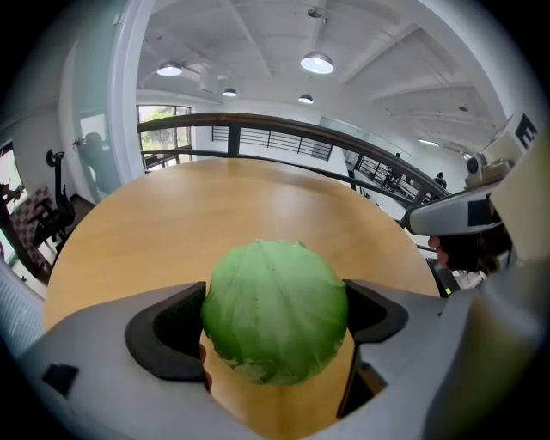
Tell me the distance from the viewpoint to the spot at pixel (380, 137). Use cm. About 453.1 cm
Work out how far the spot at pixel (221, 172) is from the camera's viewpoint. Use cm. About 43.4 cm
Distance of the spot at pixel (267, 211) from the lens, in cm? About 28.3 cm
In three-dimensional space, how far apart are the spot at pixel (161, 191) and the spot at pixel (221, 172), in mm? About 210 mm
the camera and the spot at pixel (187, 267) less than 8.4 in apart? Yes
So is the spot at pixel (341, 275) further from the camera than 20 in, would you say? No
